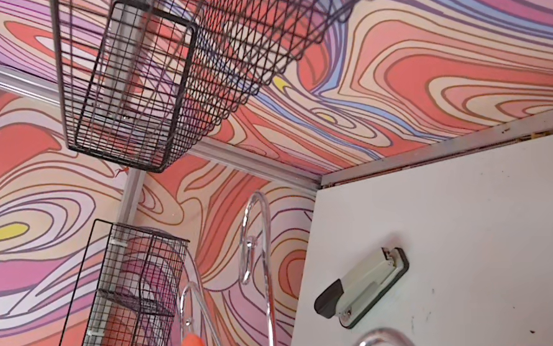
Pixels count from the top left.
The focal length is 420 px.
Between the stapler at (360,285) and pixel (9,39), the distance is 653 millimeters.
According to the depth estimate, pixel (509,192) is 511 millimeters from the camera.
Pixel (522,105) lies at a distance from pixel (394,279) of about 258 millimeters.
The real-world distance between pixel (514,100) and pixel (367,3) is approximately 214 millimeters.
